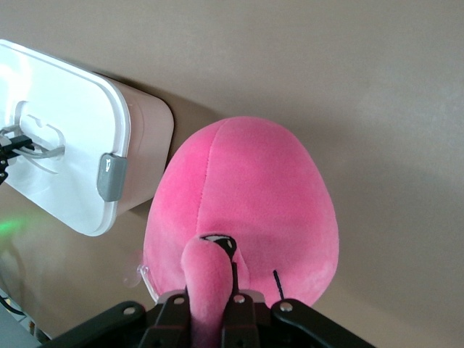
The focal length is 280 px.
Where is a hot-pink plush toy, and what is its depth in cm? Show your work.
Position in the image: (242, 180)
Edges: (145, 264), (325, 186)
Size in the image = √((325 - 145)² + (264 - 186)²) = 196 px
Physical size ≈ 12.8 cm
Depth = focal length × physical size / size in the image = 280 × 12.8 / 196 = 18.3 cm
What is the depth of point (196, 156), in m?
0.195
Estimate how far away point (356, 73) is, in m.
0.355
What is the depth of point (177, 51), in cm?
46.4
